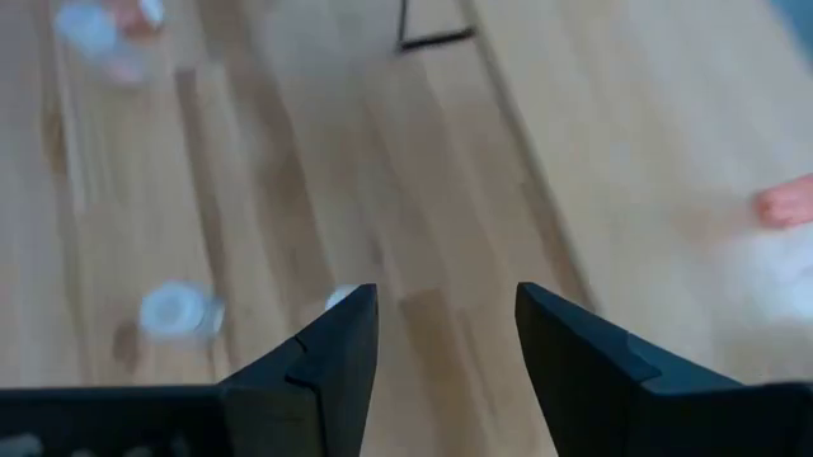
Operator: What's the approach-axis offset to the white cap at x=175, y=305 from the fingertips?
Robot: Approx. 17.0 centimetres.
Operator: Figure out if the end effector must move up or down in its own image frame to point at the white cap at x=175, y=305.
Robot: Go down.
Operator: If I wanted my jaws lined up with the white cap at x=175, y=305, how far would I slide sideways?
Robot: Probably 19.0 centimetres to the left.
